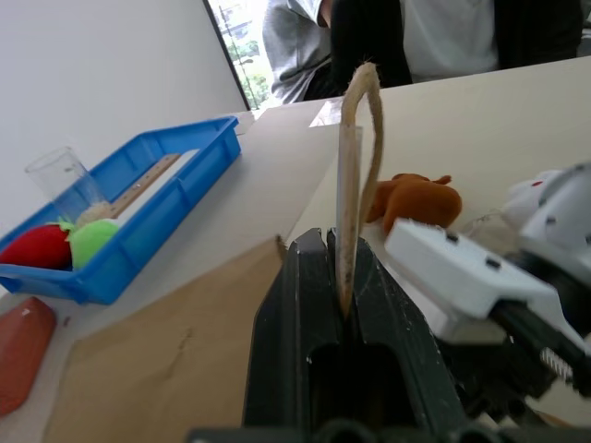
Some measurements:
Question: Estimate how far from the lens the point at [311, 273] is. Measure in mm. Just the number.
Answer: 69

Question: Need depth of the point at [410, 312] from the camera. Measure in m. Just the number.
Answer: 0.064

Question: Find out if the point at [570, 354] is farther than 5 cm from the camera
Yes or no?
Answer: yes

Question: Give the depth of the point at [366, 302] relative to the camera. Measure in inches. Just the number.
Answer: 2.5

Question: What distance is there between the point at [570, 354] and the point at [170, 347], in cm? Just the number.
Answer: 31.4

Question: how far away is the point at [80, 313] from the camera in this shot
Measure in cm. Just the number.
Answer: 43.4

